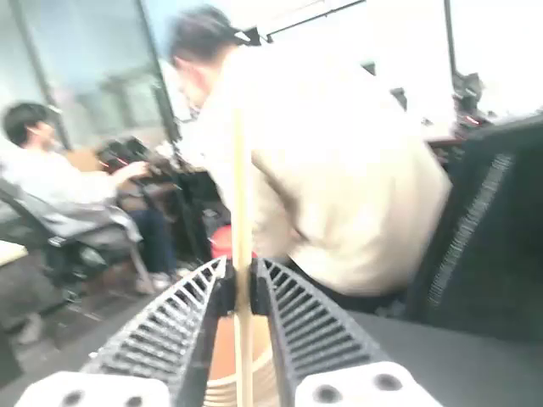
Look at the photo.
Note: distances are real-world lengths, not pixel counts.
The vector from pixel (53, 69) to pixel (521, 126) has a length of 3410mm.
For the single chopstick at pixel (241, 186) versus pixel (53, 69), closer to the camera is the single chopstick at pixel (241, 186).
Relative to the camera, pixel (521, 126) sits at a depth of 452mm.
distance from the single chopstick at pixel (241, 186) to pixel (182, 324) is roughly 55mm
